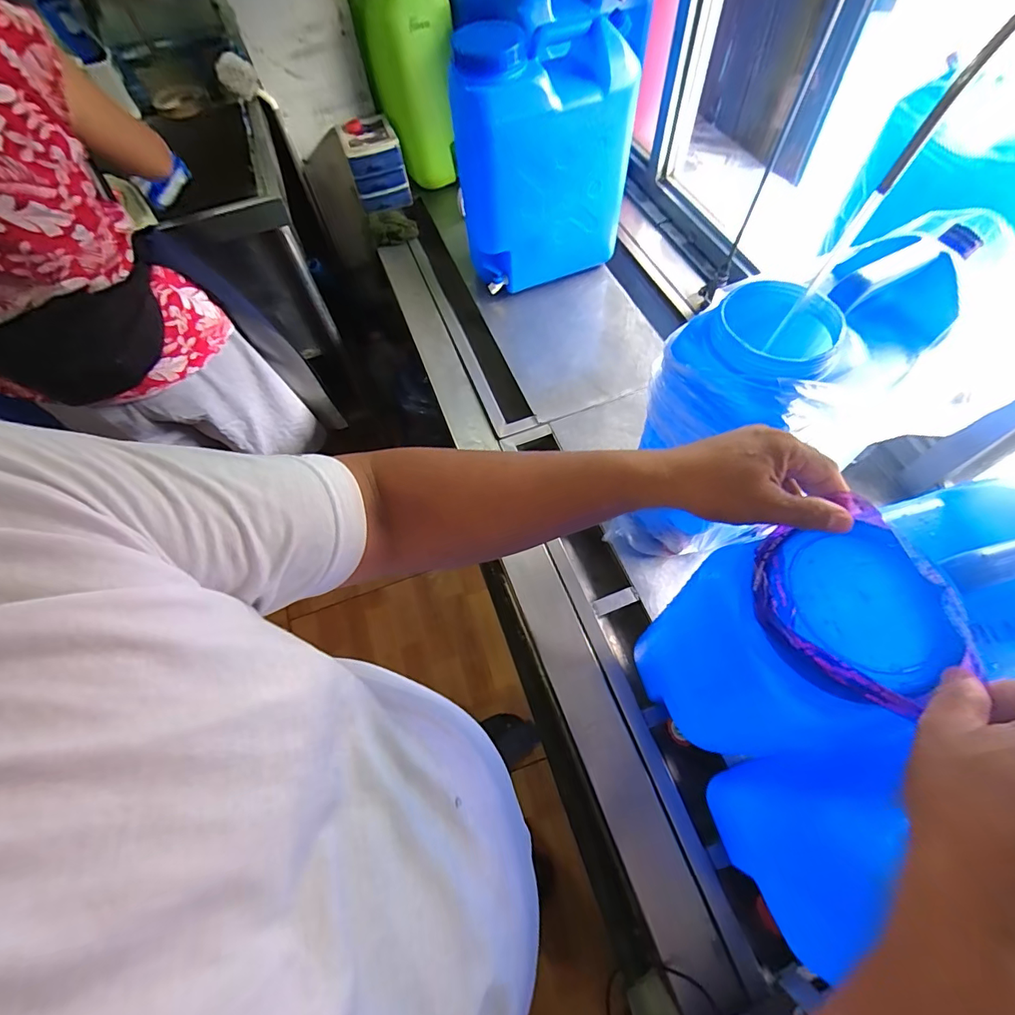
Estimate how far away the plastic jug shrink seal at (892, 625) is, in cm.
30.3
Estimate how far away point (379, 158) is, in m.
1.172
